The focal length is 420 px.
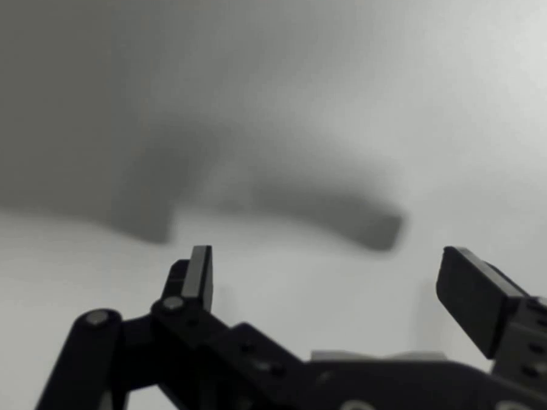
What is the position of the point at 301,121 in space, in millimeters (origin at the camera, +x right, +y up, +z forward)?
(10, 32, 161)

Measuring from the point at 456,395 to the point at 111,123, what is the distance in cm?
14.4

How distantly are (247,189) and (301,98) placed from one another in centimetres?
4.3

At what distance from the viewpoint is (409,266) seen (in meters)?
0.193

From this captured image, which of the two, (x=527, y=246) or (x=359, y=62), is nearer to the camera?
(x=359, y=62)

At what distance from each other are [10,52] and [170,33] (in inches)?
2.38

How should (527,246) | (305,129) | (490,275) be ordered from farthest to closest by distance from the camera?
(527,246) > (305,129) > (490,275)

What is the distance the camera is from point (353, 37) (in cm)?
14.6

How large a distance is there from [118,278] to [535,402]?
0.564ft

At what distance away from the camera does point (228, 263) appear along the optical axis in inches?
7.57

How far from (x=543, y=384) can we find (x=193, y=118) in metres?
0.131

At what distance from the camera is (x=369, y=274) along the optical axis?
19.5 centimetres

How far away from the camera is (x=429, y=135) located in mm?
162

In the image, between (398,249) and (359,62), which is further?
(398,249)

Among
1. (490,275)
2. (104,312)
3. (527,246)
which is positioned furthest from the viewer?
(527,246)

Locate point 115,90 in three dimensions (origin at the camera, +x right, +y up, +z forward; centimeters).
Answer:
(-6.0, 4.3, 15.5)

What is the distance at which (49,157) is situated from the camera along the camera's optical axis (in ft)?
0.550

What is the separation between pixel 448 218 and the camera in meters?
0.180

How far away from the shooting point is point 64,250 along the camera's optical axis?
191 mm

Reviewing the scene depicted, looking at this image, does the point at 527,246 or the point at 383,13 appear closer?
the point at 383,13

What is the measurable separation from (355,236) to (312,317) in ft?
0.166

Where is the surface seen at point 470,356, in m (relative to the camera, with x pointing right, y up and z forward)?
(0.100, -0.078, 0.220)

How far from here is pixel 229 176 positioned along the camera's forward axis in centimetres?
17.2
